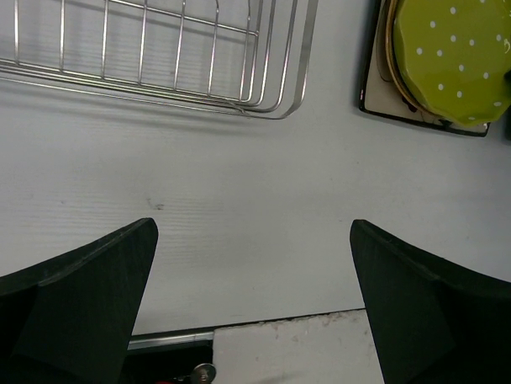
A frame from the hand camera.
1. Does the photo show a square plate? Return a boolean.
true
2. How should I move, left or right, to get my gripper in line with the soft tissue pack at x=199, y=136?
I can't tell, because I don't see any soft tissue pack.
